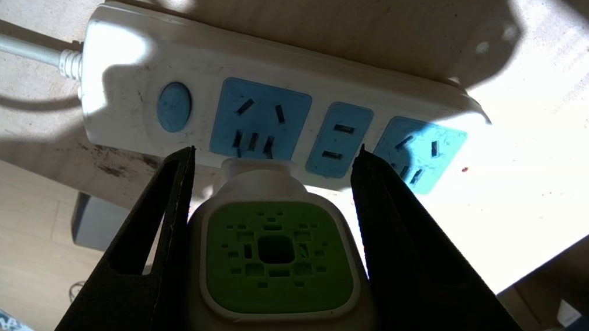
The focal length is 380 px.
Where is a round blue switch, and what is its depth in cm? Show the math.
Pixel: (173, 107)
Opposite edges: (158, 103), (190, 110)
Span in pixels = √((190 − 158)² + (110 − 103)²) = 33 px
True span ≈ 1.2 cm
Distance = focal length × true span ÷ span in pixels = 380 × 1.2 ÷ 33 = 13.8 cm
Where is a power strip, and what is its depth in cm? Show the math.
Pixel: (209, 88)
Opposite edges: (82, 66), (453, 158)
Span in pixels = √((453 − 82)² + (158 − 66)²) = 382 px
True span ≈ 15.1 cm
Distance = focal length × true span ÷ span in pixels = 380 × 15.1 ÷ 382 = 15.0 cm
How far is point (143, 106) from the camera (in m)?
0.15
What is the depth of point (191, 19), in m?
0.15
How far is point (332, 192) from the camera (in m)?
0.18
